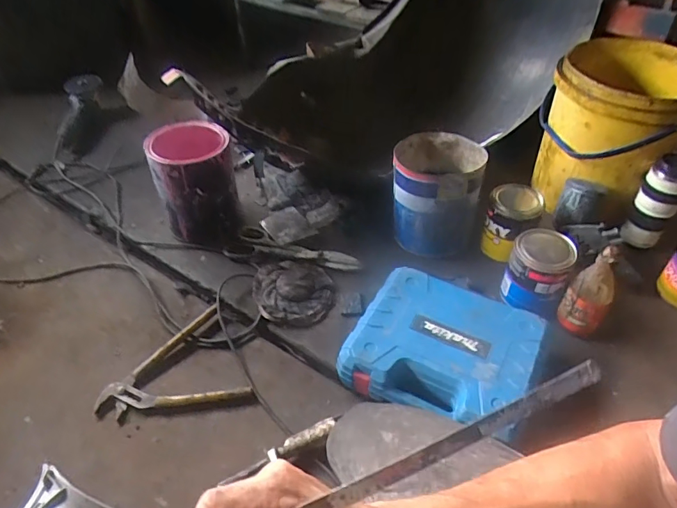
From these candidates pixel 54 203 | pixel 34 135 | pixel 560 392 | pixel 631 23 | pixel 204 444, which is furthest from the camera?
pixel 34 135

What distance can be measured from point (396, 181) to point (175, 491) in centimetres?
61.4

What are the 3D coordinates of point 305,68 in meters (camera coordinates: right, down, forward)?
(-0.065, -0.368, 0.928)

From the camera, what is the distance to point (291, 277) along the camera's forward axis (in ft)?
2.87

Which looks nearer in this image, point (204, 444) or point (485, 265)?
point (204, 444)

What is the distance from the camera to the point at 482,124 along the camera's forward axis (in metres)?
1.17

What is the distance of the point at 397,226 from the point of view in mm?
939

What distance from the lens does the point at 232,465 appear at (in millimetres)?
661

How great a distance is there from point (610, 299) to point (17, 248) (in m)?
1.14

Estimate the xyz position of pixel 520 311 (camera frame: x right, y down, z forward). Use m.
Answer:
(0.293, 0.093, 0.755)

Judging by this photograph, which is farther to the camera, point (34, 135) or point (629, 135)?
point (34, 135)

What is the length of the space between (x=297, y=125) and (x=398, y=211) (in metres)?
0.45

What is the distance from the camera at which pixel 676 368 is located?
717 millimetres

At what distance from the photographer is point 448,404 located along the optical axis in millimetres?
668

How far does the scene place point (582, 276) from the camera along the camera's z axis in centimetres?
74.0

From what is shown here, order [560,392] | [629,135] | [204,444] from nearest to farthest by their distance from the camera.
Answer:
1. [560,392]
2. [204,444]
3. [629,135]

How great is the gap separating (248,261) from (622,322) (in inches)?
26.58

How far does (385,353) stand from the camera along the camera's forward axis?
2.289ft

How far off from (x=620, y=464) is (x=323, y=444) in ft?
1.41

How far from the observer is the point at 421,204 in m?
0.84

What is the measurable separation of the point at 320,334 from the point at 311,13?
0.94 meters

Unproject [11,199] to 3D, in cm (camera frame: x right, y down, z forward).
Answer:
(-77.0, -12.9, 110.4)

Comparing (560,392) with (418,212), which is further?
(418,212)
